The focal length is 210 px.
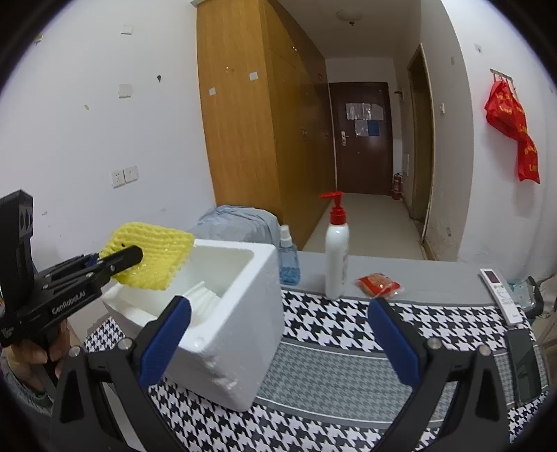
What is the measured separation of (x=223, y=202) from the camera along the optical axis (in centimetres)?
170.8

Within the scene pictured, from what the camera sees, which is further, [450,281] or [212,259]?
[450,281]

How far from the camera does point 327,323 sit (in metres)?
0.341

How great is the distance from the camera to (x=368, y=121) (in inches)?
118.90

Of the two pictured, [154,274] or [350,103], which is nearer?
[154,274]

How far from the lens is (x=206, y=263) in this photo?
30.9cm

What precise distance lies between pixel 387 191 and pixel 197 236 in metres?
3.347

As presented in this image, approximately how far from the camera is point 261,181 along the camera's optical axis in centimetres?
149.4

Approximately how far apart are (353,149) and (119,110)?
3.476m

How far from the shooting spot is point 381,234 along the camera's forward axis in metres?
2.189

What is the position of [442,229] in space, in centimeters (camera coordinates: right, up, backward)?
(130.7, 5.9, -133.8)

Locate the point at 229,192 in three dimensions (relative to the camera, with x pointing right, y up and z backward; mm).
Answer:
(-394, 349, -1645)

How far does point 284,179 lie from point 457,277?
1.329m

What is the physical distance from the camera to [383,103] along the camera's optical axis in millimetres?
2761

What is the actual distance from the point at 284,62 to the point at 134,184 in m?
1.472

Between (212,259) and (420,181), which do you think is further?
(420,181)

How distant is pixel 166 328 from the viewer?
0.079 metres

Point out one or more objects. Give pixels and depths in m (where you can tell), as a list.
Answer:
- blue spray bottle [288, 259]: 0.435 m
- red packet [378, 283]: 0.376 m
- dark phone [524, 365]
- white foam box [240, 334]: 0.189 m
- white pump bottle [336, 257]: 0.352 m
- houndstooth cloth [331, 348]: 0.292 m
